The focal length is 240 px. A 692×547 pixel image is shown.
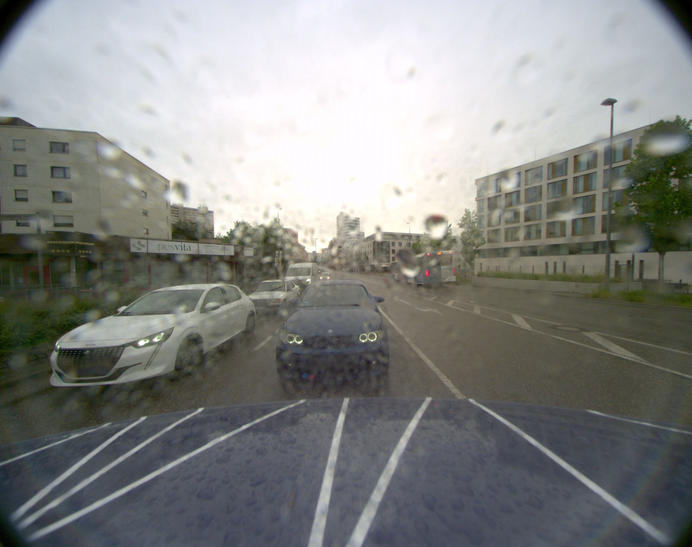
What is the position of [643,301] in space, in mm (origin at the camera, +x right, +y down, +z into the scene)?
(12676, 1064, 10399)

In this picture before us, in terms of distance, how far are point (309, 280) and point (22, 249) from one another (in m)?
15.9

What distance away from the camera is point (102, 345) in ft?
11.0

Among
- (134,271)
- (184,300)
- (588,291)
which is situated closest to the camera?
(184,300)

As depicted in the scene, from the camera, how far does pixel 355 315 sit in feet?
14.2

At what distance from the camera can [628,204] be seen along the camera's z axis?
38.8 feet

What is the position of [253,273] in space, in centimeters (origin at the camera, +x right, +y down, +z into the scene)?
(-1351, -36, 3485)

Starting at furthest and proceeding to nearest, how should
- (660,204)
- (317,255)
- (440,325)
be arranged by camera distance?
(317,255) → (660,204) → (440,325)

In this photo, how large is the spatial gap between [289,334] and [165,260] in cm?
1829

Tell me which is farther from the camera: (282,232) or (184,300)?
(282,232)

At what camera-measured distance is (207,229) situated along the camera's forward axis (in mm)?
74626

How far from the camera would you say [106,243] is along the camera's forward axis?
14.2 m

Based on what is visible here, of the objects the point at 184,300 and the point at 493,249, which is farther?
the point at 493,249

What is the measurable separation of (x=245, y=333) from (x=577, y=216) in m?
51.0

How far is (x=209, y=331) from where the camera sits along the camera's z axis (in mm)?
4605

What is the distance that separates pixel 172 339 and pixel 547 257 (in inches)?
2079

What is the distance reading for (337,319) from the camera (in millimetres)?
4051

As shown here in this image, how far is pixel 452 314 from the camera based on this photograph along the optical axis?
29.9 ft

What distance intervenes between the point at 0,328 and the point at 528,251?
183 ft

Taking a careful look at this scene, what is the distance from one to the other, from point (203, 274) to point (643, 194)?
27.1m

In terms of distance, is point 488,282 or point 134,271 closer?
point 134,271

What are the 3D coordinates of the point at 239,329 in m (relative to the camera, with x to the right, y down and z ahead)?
(-2.59, 1.29, 5.87)

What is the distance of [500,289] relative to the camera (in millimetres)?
18204
